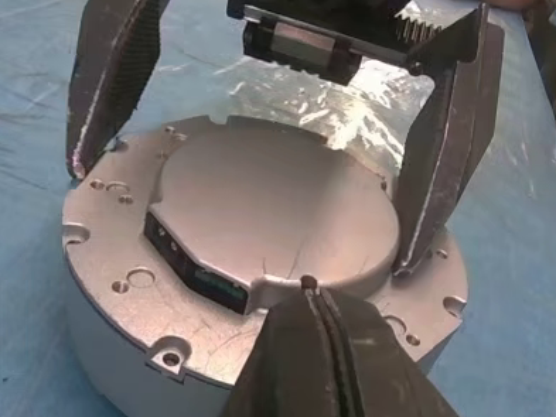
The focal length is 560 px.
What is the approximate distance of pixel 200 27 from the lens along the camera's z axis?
31.2 centimetres

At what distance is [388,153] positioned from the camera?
0.818ft

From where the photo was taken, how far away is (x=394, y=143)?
25.8 centimetres

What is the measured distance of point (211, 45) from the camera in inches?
11.57

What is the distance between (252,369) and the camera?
8.0 centimetres

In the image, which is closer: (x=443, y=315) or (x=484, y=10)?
(x=443, y=315)

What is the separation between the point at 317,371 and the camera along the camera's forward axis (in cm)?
7.1

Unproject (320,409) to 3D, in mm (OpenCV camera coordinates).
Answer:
(5, 24, 65)

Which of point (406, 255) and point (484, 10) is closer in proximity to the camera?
point (406, 255)

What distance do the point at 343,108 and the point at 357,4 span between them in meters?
0.121

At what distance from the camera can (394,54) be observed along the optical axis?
0.508 ft

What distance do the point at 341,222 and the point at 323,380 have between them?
5.6 cm

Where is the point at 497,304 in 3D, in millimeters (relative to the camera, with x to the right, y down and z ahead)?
(68, 30, 175)

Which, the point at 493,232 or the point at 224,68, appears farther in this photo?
the point at 224,68

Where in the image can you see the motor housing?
[118,344]

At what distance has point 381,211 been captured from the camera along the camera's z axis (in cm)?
12.6

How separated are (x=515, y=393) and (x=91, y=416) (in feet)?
0.348

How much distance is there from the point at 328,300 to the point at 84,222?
0.053 metres
